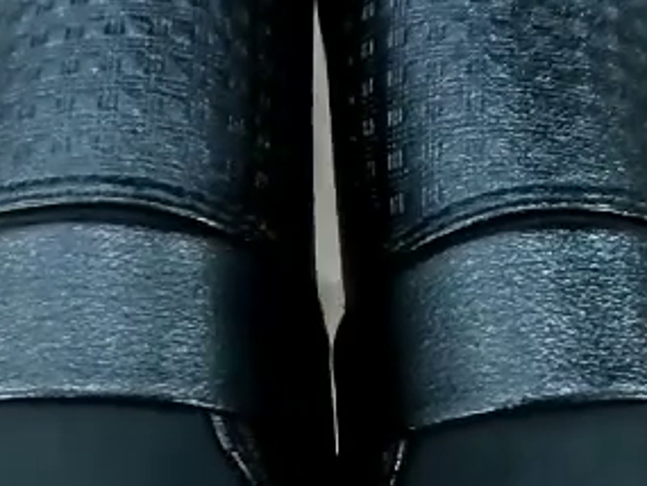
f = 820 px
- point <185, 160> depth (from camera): 11.2 centimeters
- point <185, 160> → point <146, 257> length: 1.5 centimeters
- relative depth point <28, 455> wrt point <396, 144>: -2.7 centimeters
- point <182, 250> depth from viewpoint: 10.8 centimeters
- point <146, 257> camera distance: 10.6 centimeters
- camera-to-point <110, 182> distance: 10.8 centimeters
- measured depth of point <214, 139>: 11.5 centimeters
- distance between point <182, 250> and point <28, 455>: 3.3 centimeters
